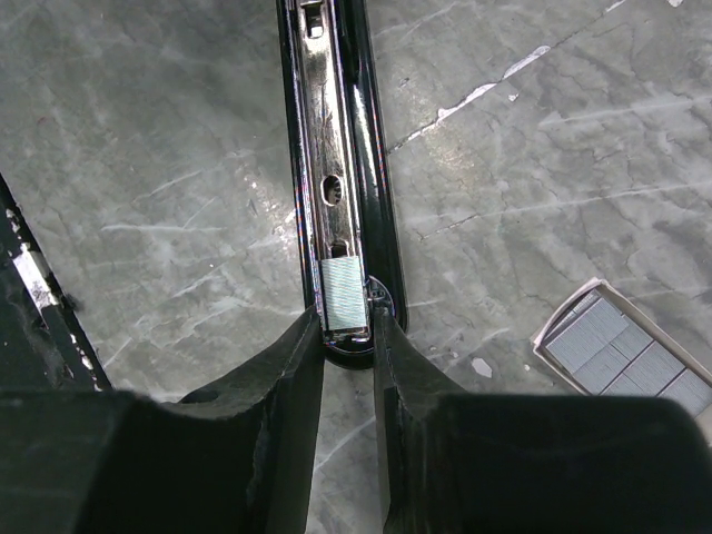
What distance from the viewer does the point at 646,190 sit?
14.8cm

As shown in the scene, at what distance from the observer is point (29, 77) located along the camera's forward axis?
0.616ft

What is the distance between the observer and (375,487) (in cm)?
16.2

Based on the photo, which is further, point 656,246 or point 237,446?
point 656,246

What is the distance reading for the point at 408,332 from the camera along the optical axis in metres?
0.161

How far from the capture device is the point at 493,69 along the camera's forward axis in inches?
6.16

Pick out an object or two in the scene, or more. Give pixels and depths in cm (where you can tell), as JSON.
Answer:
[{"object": "greyish see-through staple tray", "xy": [622, 356]}, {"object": "shiny staple channel", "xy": [332, 167], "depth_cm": 15.2}]

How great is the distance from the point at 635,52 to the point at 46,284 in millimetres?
244

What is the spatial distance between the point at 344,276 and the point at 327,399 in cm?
5.1

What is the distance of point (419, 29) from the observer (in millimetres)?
161

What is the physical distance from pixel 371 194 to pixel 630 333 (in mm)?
97

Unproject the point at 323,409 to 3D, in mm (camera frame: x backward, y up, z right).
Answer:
(-166, -55, -16)

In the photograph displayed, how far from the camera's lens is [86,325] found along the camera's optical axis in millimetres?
182

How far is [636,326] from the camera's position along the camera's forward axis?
142 millimetres

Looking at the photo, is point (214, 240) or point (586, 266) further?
point (214, 240)

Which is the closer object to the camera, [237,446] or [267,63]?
[237,446]

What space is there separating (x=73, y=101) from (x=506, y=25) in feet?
0.582

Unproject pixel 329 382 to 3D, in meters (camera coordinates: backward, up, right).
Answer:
(-0.165, -0.044, -0.013)
